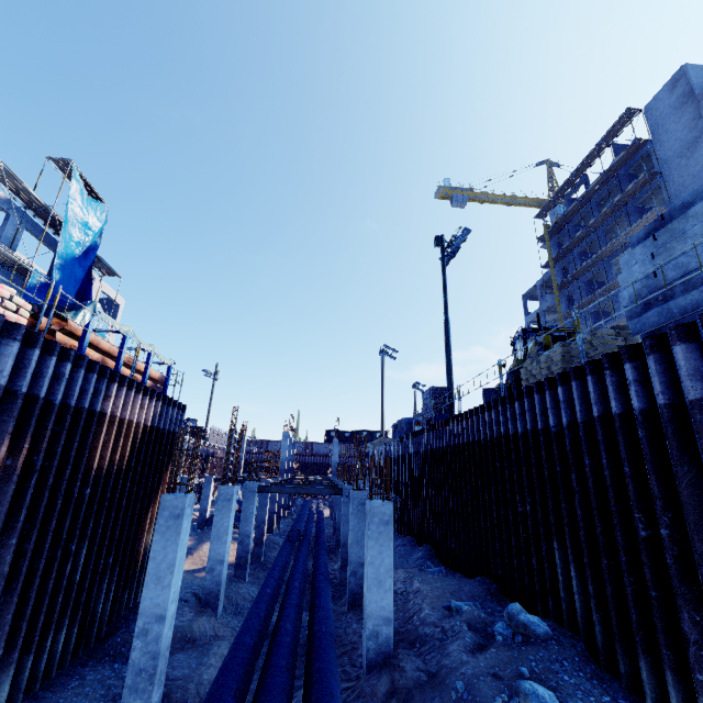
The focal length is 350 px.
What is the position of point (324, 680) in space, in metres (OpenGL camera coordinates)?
(-0.47, -5.81, -6.20)

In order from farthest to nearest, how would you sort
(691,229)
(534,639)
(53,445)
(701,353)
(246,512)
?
(246,512)
(53,445)
(534,639)
(691,229)
(701,353)

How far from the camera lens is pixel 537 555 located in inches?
359

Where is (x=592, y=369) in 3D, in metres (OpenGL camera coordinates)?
(5.23, -0.39, -7.63)

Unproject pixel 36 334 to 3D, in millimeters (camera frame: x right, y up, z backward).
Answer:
(-6575, 356, -7344)

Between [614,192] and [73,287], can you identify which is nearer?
[73,287]

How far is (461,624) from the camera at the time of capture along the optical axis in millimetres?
8539

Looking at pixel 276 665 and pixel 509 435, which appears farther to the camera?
pixel 509 435

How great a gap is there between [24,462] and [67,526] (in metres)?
2.26

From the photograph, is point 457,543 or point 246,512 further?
point 246,512

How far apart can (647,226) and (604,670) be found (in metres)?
9.23

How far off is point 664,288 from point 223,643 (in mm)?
14317

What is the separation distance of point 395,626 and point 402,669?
2690 millimetres

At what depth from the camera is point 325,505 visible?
4209 cm

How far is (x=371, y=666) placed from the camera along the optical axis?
771 centimetres

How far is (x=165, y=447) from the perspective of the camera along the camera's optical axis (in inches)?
543

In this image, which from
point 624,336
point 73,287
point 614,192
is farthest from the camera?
point 614,192

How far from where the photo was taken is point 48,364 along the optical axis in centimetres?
768

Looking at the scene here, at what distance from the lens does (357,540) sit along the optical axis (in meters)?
13.0

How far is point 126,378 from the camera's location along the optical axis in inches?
421

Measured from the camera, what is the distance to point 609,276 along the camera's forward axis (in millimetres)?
37688

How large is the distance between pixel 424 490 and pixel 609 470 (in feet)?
43.0

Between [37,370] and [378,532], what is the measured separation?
844 cm
